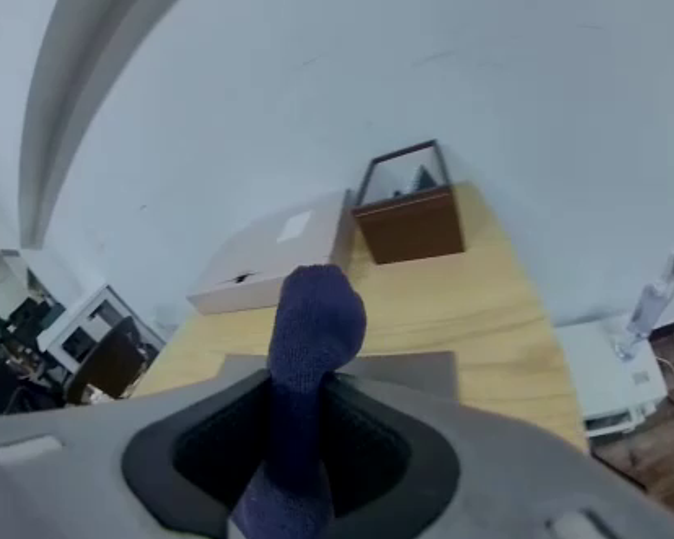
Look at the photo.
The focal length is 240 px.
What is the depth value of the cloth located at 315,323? About 0.104 metres
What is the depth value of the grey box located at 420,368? About 0.175 metres
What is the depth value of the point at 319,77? About 0.363 metres
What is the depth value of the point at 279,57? About 0.345 metres
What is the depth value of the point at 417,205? About 0.286 metres
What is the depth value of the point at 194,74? About 0.373 metres
